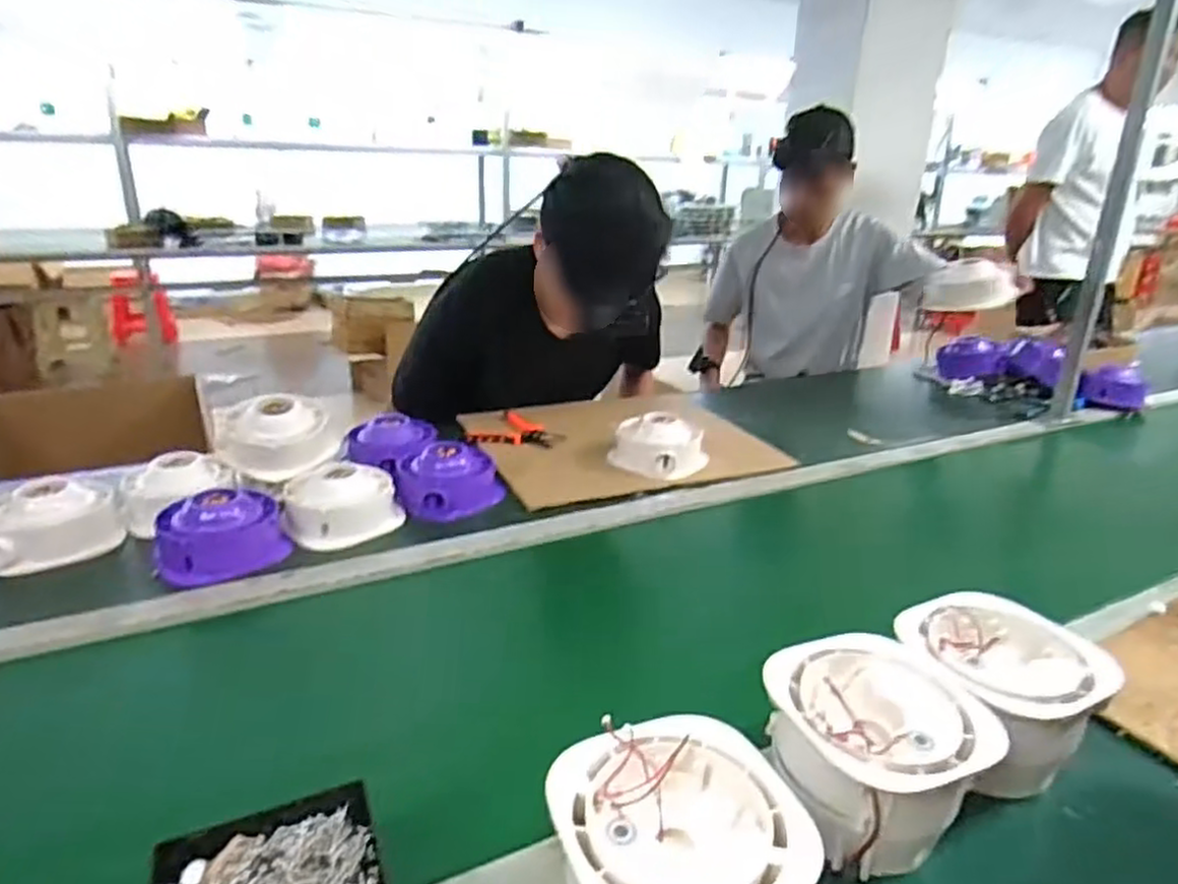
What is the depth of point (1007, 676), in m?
0.546
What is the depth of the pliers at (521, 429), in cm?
121.8
